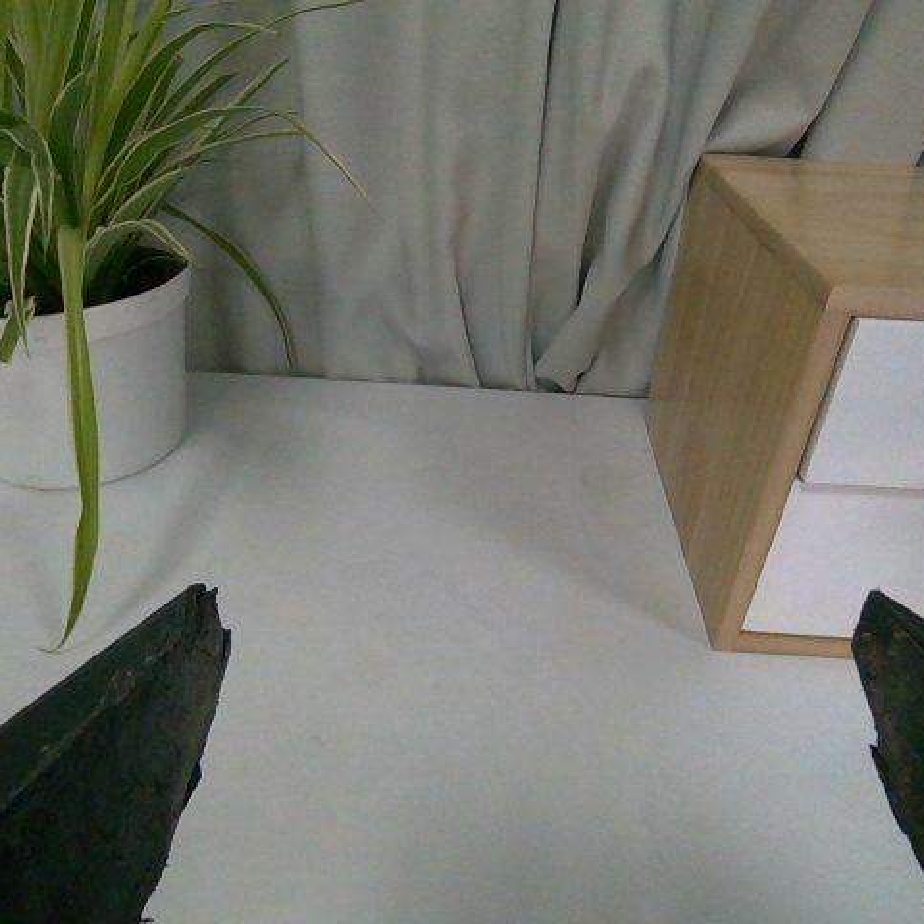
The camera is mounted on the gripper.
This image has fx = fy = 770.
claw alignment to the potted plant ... left: 18.6 centimeters; up: 3.3 centimeters
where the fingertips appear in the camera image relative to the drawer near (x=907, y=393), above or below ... below
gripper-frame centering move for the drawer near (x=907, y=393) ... right: 18.1 centimeters; down: 6.3 centimeters
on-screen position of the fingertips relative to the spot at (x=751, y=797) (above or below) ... above
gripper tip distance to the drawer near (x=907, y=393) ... 29.0 centimeters
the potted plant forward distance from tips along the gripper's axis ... 26.2 centimeters
